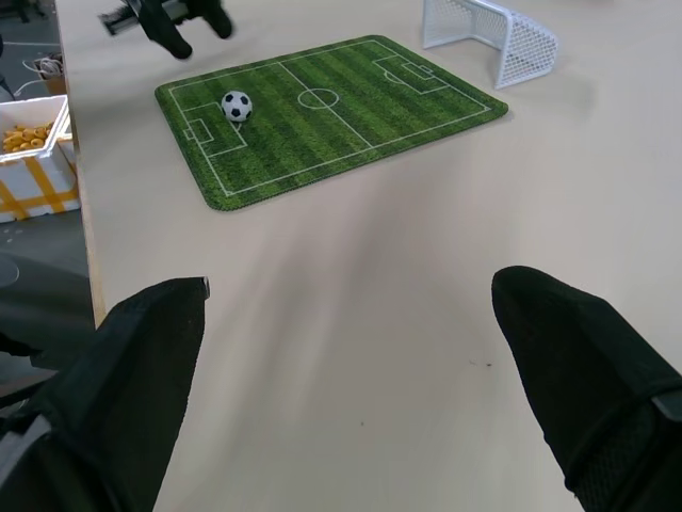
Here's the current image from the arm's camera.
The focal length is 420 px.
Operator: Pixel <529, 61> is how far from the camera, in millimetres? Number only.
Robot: 350
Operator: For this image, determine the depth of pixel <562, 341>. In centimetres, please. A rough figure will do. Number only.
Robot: 7
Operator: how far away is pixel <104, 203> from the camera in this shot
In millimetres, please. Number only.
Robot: 268
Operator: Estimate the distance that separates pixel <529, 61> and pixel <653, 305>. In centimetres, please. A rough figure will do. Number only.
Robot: 25
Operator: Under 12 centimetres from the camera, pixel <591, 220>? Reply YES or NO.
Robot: NO
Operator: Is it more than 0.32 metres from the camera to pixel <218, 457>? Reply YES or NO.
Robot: NO
